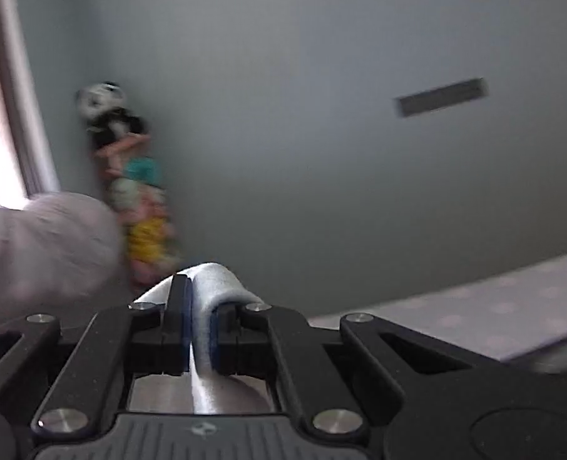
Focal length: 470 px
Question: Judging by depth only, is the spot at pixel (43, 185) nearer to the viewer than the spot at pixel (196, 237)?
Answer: yes

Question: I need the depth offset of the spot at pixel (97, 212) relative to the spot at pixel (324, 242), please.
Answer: -0.35 meters

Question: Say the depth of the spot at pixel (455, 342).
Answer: 1.11 meters

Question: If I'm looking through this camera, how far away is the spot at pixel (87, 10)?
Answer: 2.19 meters

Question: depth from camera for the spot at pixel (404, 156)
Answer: 2.10 meters

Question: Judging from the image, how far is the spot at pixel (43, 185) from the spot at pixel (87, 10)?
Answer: 1.03 meters

